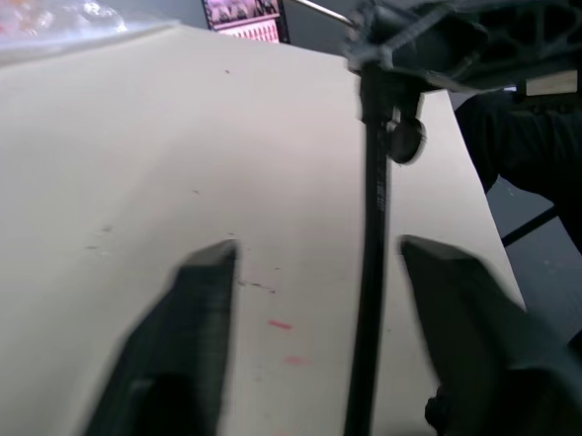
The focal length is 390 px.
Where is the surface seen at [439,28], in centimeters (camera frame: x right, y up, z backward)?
(3.2, 4.1, -8.5)

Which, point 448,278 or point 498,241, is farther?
point 498,241

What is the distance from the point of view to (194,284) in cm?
7.2

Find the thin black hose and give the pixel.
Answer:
(371, 273)

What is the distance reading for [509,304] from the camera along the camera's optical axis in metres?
0.067

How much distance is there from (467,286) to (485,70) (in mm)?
53

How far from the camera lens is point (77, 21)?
0.423 meters

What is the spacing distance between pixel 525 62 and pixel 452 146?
31.0cm

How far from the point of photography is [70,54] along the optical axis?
396 mm

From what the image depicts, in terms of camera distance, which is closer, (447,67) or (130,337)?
(130,337)

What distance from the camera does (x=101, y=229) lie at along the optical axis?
0.700ft

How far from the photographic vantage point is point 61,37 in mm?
386

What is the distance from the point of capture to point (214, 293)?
71 millimetres

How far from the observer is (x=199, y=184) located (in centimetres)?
26.0

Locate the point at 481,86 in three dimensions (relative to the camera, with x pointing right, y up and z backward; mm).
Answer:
(46, 32, -94)

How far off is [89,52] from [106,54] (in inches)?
0.65

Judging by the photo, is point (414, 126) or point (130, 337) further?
point (414, 126)
